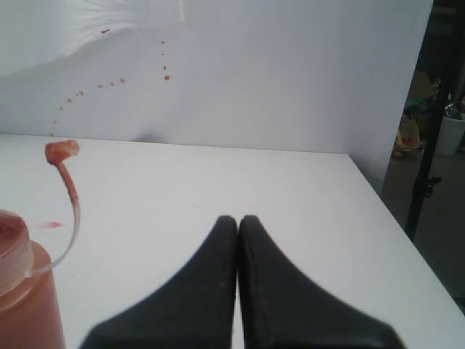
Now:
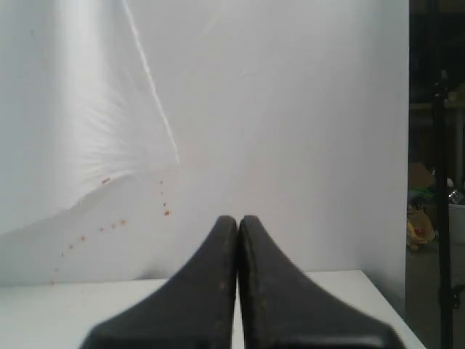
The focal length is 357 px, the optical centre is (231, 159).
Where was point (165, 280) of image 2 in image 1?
[161, 143]
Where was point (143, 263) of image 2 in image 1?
[141, 125]
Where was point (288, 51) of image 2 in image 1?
out of view
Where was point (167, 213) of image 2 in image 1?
[167, 77]
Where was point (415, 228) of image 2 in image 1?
[402, 136]
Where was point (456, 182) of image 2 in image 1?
[454, 96]
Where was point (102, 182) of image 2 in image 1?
[102, 32]
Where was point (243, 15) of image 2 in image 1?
out of view
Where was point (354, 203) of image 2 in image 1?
[356, 87]
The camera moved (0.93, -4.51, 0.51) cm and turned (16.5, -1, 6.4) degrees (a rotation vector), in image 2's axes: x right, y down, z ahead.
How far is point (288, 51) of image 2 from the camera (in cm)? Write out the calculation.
In image 1: out of view, so can't triangulate
Depth ≈ 60.8 cm
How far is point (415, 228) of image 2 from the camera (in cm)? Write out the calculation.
In image 1: (402, 136)
Lens distortion: small
Without the rotation = (402, 136) rotated by (-16.5, 1, -6.4) degrees = (415, 220)
Parallax in y = 220 − 228 = -8 px, too small to triangulate
Depth ≈ 252.5 cm
